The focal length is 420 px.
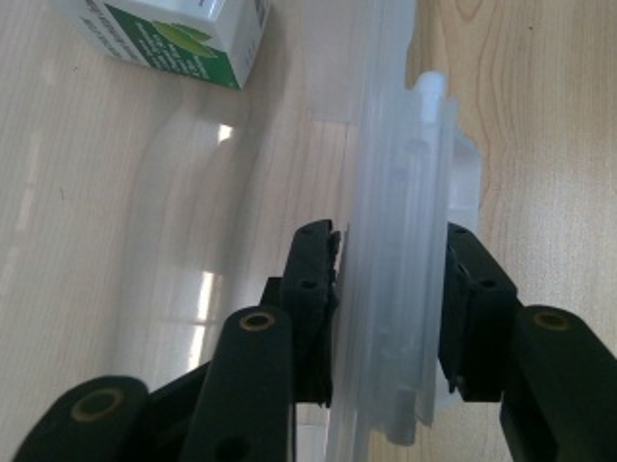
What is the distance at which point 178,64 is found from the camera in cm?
16.5

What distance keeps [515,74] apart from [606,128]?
0.046 metres

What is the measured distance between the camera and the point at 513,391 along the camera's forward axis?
6.8 cm

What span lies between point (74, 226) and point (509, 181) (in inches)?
7.01

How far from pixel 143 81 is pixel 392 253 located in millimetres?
153

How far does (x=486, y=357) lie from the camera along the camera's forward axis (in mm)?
73

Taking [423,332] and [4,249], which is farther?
[4,249]

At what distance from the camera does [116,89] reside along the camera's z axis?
17.9cm

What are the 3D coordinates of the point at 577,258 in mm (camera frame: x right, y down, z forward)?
(112, 12, 165)

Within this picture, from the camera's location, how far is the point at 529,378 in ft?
0.197

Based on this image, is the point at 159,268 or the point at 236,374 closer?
the point at 236,374

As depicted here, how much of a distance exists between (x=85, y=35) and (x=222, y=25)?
0.065 meters

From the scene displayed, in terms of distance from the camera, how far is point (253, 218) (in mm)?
170

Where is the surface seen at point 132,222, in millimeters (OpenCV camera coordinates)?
(-70, -3, 171)

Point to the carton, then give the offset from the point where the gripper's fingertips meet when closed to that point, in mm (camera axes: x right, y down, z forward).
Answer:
(168, 33), offset (-64, -74, 30)

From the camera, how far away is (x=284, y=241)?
0.169 meters

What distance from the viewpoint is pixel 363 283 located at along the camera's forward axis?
0.228 feet

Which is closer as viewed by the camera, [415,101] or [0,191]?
[415,101]
